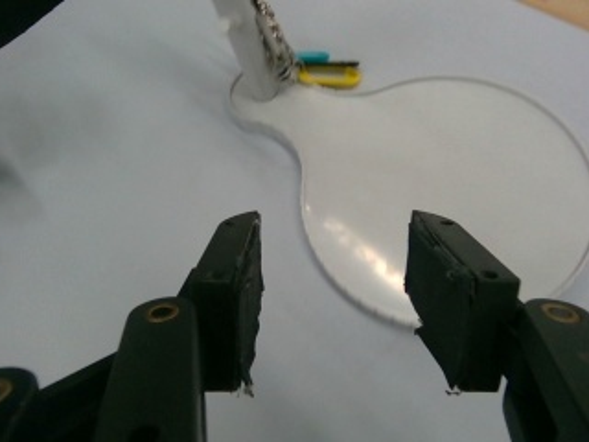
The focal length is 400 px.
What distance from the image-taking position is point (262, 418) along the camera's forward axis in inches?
8.59

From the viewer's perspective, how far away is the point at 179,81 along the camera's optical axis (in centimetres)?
34.0

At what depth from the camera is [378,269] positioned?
0.23 metres

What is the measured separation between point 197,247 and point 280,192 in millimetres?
67

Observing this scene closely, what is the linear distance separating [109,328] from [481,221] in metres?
0.24

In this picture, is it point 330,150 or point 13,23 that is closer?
point 330,150

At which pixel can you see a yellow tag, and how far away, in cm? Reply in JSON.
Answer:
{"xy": [330, 78], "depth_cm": 30.1}

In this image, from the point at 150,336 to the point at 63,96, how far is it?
0.38 meters

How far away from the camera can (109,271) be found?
0.28m

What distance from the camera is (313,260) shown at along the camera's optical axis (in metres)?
0.25

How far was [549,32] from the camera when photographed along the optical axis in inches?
11.14

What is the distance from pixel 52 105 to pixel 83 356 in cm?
23.2

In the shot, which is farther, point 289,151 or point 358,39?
point 358,39

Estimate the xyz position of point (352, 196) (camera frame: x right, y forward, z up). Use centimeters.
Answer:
(3.6, 24.8, 1.5)

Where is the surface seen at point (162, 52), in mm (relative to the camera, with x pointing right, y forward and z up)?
(-118, 360, 151)

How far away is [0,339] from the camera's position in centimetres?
27.4

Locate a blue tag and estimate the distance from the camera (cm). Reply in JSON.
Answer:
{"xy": [313, 58], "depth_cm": 31.4}

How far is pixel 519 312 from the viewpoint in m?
0.07

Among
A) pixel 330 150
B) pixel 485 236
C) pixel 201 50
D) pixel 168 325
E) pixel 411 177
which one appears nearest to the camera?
pixel 168 325

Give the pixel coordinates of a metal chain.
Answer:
(275, 41)
